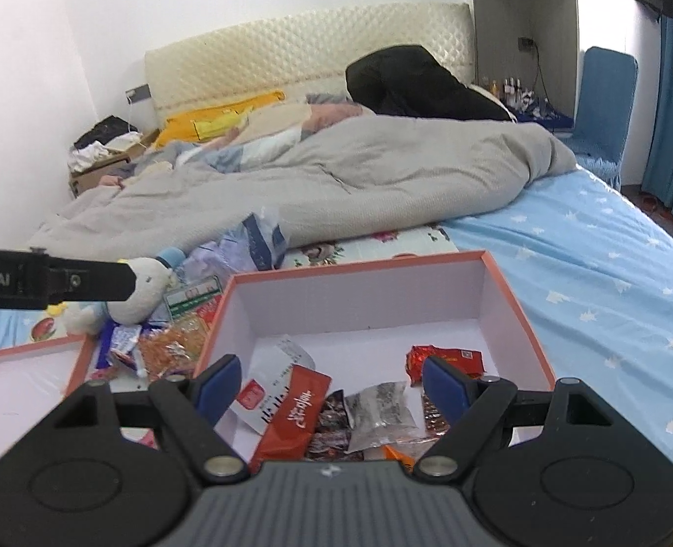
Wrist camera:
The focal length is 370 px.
**How far would I have to move to get from the pink-rimmed white box near (366,293) to pixel (206,85) in a straight line in centimetres?**
174.4 cm.

**Camera-wise, the red sachet near (295,407) or the pink-rimmed white box near (366,293), which is closer?**
The red sachet.

**Need to know how much deeper pixel (206,85) is than pixel (620,309). Report lengths in centimetres.**
123.6 cm.

